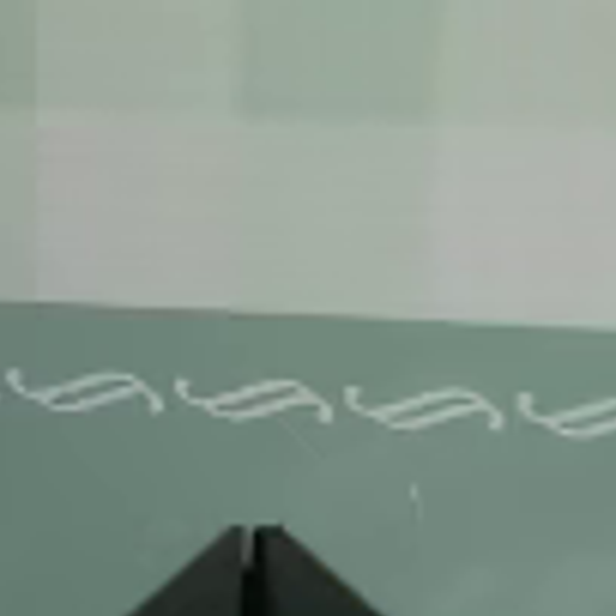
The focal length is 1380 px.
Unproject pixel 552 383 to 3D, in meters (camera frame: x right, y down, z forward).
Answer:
(0.052, 0.016, 0.300)

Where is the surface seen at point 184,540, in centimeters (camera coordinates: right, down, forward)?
(-2.8, 5.3, 31.2)

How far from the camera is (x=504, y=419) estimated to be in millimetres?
303

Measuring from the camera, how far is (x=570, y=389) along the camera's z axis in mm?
300

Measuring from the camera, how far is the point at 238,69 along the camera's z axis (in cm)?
28.8

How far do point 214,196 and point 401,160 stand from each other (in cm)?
4.0

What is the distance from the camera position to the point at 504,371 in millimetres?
300

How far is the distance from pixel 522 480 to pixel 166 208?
9.8cm

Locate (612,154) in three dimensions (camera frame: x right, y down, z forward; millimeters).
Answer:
(63, -32, 291)

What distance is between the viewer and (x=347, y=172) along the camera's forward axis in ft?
0.960

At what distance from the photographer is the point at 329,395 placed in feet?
0.992

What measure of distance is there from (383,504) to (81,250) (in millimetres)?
87

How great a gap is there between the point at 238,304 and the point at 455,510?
6.7cm

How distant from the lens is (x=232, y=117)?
11.42 inches

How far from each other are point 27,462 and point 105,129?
0.077 metres

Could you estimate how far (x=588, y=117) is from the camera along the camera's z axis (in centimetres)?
28.9

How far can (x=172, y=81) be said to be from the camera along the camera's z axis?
0.289 metres

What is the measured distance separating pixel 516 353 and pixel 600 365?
0.018 metres
